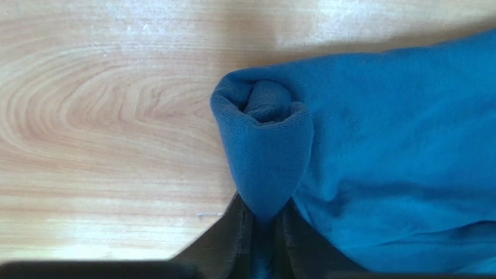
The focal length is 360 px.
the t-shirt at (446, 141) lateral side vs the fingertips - Right
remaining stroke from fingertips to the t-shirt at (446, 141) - 0.7 in
